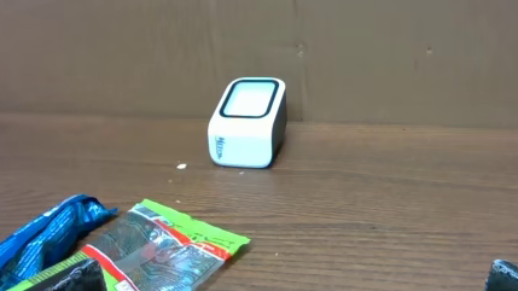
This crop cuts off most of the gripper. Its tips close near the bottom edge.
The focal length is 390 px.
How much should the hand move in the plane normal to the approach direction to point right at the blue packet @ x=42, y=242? left: 0.231 metres and down: 0.165 metres
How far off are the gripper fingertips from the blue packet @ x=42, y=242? 0.354 metres
